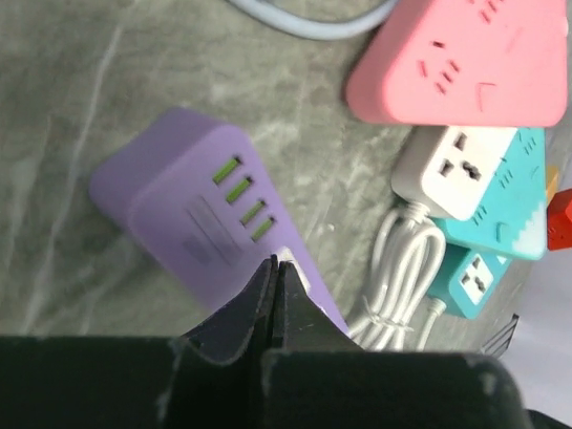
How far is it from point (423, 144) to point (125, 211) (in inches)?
7.63

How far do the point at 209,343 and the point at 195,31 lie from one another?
11.4 cm

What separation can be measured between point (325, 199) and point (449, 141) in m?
0.085

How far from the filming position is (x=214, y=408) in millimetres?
51

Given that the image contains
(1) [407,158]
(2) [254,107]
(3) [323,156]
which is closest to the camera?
(2) [254,107]

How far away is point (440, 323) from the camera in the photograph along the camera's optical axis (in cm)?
44.4

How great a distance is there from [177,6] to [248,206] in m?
0.071

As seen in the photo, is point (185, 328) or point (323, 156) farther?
point (323, 156)

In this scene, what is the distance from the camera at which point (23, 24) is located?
112 millimetres

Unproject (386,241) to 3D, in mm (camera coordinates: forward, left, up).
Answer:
(278, -69, -19)

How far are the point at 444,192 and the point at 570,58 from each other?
346 millimetres

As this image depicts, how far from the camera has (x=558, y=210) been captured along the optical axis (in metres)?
0.514

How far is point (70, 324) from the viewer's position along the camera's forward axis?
0.150 metres

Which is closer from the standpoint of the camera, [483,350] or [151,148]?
[151,148]

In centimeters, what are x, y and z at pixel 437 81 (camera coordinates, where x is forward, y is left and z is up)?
(18.8, -7.0, 6.2)

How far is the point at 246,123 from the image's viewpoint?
0.174 metres

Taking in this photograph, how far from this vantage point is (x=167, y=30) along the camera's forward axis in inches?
5.48

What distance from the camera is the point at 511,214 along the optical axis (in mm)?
319

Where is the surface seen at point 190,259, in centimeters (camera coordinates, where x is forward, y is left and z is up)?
(13.7, 3.2, -1.5)

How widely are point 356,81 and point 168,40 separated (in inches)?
3.57

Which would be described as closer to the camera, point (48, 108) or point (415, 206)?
point (48, 108)

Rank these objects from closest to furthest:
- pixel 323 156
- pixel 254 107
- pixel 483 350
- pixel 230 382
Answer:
pixel 230 382
pixel 254 107
pixel 323 156
pixel 483 350

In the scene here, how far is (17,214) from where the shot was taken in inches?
4.97
